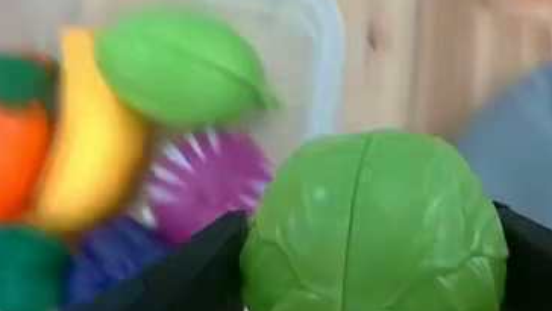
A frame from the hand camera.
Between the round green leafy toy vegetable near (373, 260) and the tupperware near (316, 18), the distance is 13.3 cm.
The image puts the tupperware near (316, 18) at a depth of 19.1 cm.
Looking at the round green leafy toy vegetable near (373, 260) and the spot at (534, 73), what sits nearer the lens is the round green leafy toy vegetable near (373, 260).
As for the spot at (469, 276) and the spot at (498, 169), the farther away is the spot at (498, 169).
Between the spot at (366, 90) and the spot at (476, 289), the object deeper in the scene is the spot at (366, 90).
